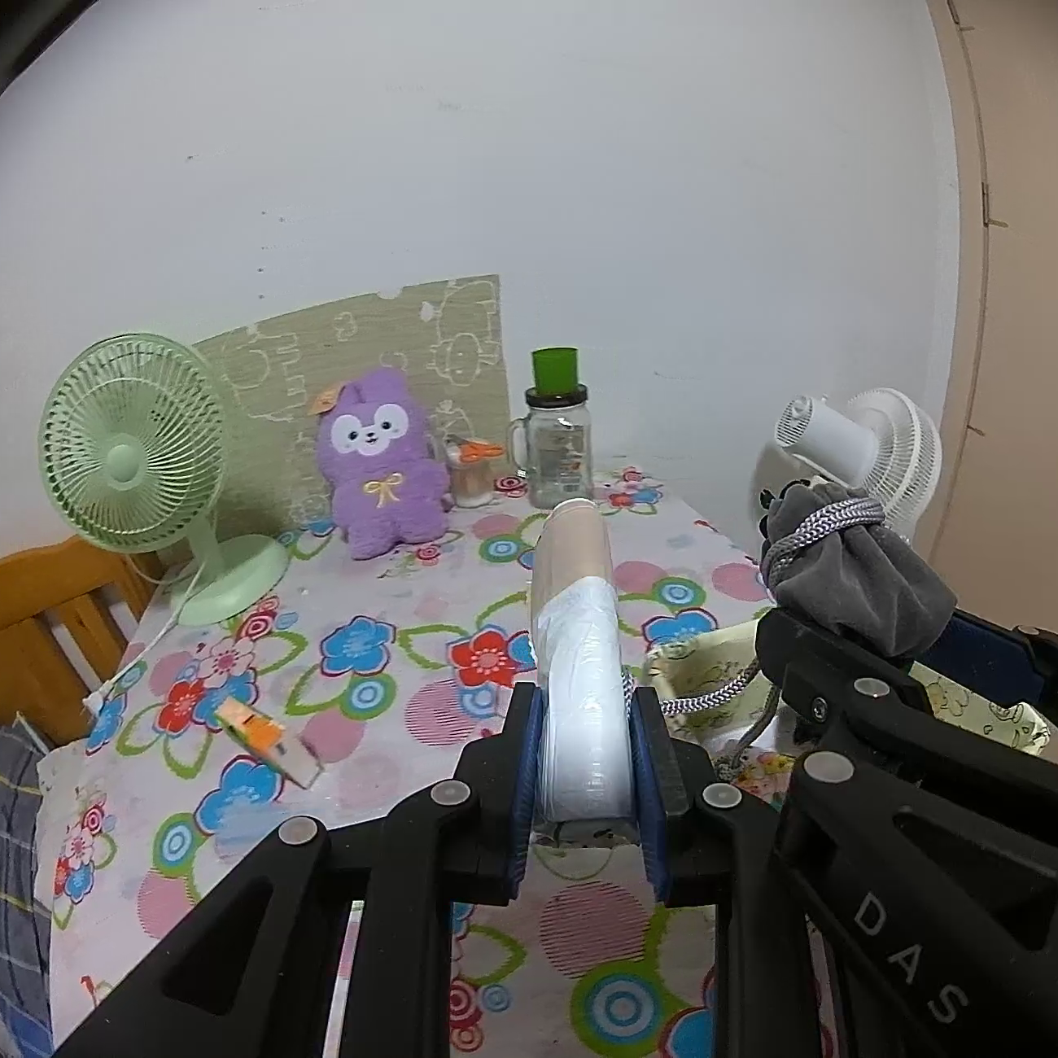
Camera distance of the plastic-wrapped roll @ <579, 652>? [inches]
4.7 in

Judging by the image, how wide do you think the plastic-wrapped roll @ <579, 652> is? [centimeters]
2.0 cm

